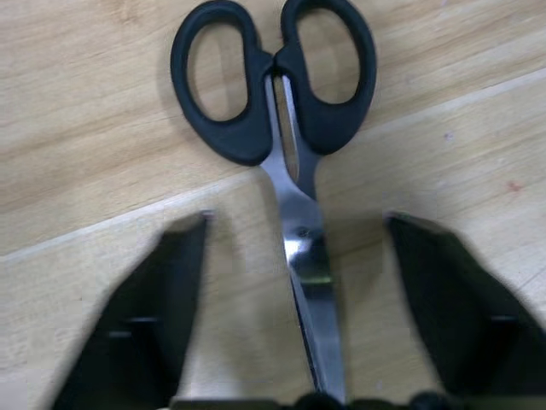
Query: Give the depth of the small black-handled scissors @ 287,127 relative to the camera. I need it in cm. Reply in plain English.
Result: The camera is separated from the small black-handled scissors @ 287,127 by 11.5 cm.
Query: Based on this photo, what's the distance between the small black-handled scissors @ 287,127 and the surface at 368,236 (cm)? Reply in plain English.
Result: The actual distance between the small black-handled scissors @ 287,127 and the surface at 368,236 is close to 4.6 cm.
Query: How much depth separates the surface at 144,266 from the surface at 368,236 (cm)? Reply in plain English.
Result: The surface at 368,236 is more remote from the camera than the surface at 144,266 by 3.8 cm.
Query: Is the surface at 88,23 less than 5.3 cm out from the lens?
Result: nope
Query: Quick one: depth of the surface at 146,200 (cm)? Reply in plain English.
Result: The surface at 146,200 has a depth from the camera of 11.6 cm.
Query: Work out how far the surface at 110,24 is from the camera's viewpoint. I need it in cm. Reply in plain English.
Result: Along the camera's viewing axis, the surface at 110,24 is 12.0 cm out.
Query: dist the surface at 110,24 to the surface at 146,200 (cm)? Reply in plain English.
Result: As the crow flies, the surface at 110,24 to the surface at 146,200 is 6.5 cm.
